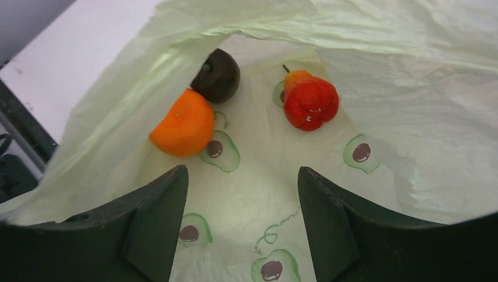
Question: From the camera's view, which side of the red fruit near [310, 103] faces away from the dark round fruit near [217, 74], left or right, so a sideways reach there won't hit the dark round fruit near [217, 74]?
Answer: right

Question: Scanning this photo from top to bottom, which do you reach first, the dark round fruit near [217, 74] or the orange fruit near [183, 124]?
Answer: the dark round fruit

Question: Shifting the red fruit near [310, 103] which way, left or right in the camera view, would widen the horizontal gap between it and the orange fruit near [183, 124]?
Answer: right

